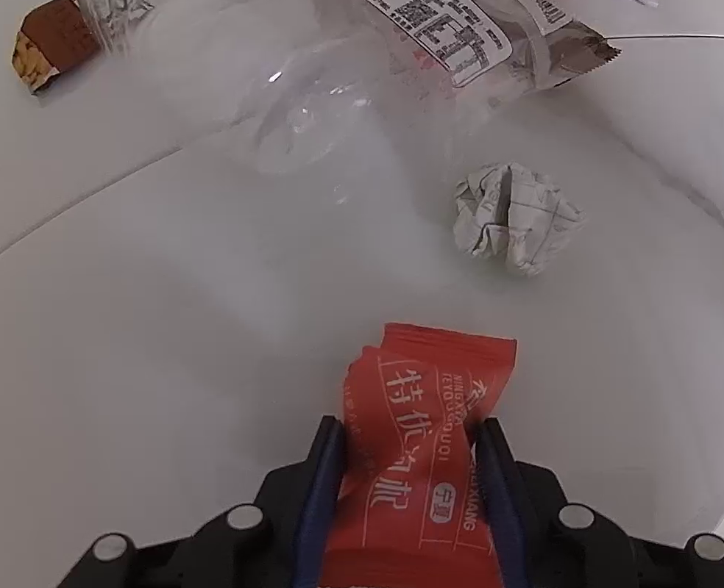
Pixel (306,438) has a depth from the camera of 5.0 inches.
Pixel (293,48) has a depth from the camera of 3.8 inches.
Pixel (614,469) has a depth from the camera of 5.2 inches.
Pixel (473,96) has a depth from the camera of 5.1 inches.
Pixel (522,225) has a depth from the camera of 4.8 inches.
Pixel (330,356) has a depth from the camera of 5.3 inches.
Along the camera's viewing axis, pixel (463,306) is 5.5 inches out.
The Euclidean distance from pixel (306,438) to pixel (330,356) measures 1.0 inches.
